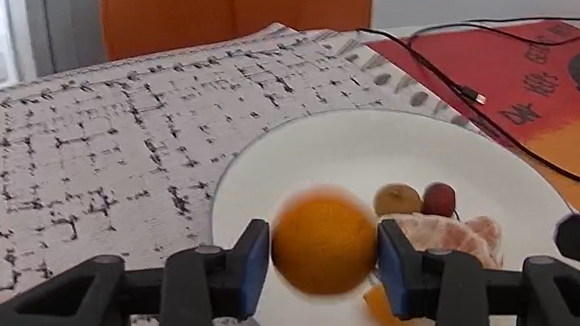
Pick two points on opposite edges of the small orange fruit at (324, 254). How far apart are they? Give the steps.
True size ≈ 3.3 cm
Opposite edges: (324, 189), (324, 294)
Size in the image = 294 − 189 = 105 px
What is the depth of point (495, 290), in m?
0.093
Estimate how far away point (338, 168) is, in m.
0.296
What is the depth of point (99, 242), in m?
0.234
